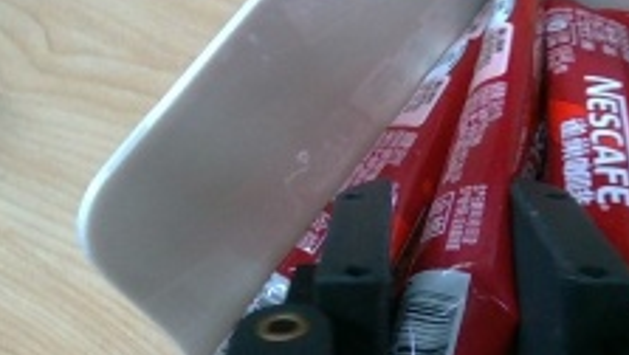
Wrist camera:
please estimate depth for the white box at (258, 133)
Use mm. About 106 mm.
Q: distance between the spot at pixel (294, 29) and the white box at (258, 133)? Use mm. Best guess: 19 mm.
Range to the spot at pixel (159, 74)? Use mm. I'd estimate 267 mm.
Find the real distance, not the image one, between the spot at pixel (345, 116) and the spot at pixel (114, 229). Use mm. I get 45 mm.
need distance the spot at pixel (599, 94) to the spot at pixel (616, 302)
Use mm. Around 64 mm, point to point.
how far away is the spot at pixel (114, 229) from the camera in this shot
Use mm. Maybe 89 mm.
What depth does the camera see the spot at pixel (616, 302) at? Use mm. 65 mm, roughly.
